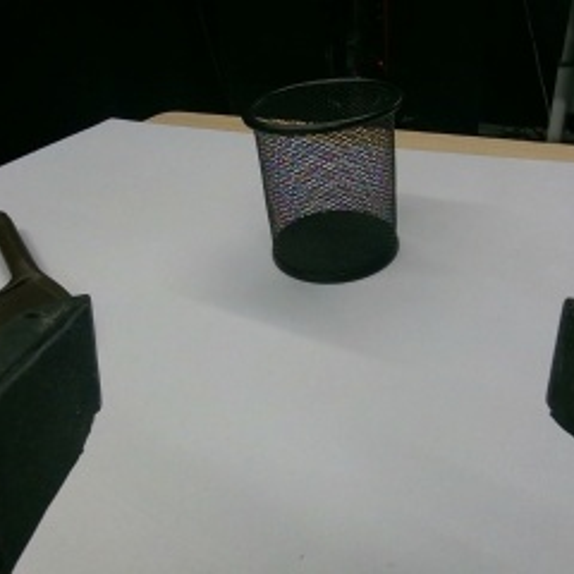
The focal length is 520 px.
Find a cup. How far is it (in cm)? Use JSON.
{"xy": [304, 156], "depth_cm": 27.1}
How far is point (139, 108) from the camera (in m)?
1.664
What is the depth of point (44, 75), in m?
1.357
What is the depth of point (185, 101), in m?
1.552
